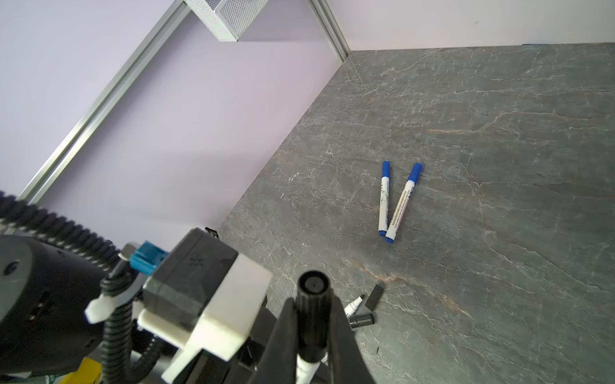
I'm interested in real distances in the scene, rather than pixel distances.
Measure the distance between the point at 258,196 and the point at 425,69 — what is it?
0.516 metres

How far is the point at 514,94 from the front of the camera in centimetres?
33.8

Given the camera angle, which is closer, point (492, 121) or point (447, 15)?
point (492, 121)

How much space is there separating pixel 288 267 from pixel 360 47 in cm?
63.4

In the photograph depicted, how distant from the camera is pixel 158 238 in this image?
2.197ft

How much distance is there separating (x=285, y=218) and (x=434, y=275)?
330mm

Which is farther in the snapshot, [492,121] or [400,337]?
[492,121]

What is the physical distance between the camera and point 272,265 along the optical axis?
495mm

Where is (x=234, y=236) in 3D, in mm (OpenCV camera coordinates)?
(-206, 118, 630)

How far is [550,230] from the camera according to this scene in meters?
0.252

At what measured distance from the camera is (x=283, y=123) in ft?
2.329

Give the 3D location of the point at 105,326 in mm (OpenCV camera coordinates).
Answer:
(-92, 57, 103)

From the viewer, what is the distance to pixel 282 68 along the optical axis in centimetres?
64.6

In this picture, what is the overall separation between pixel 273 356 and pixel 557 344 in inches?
12.37

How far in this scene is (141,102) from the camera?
52.1cm

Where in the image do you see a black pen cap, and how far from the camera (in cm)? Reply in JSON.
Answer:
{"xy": [312, 311], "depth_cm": 7.7}

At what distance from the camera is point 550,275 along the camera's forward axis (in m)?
0.238

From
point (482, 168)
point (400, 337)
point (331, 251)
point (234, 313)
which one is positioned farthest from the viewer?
point (331, 251)
